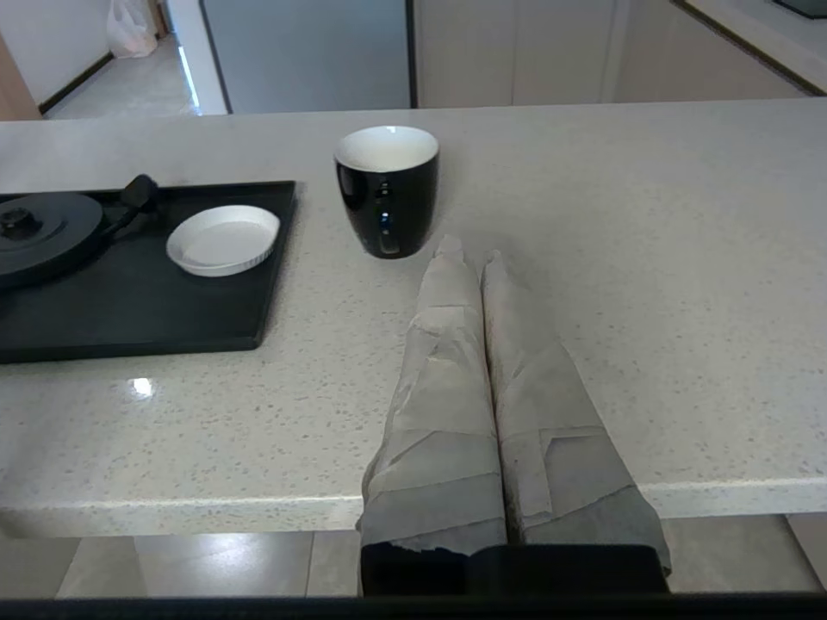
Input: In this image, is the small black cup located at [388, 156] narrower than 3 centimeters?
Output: no
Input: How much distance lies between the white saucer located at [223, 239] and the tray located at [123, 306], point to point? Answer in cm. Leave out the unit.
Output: 10.6
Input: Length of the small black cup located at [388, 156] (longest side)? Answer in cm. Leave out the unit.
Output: 12.4
